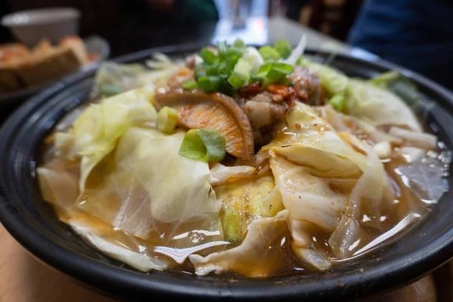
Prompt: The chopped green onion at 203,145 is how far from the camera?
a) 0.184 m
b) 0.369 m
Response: a

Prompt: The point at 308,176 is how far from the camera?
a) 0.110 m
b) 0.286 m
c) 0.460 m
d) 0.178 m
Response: d

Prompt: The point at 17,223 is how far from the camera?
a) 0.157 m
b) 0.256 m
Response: a

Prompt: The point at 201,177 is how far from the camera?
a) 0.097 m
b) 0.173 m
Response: b

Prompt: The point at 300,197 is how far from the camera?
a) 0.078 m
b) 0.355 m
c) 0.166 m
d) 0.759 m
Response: c

